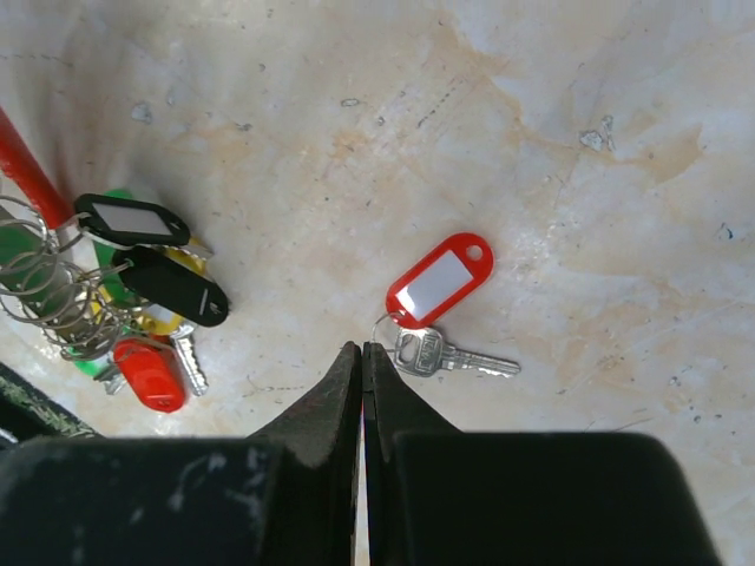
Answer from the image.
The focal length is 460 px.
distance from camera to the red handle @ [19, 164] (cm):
15.7
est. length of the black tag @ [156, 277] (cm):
5.0
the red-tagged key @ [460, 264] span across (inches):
0.9
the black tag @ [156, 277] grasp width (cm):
1.8
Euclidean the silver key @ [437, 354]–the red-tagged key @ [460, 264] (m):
0.041
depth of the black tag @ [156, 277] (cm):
17.8
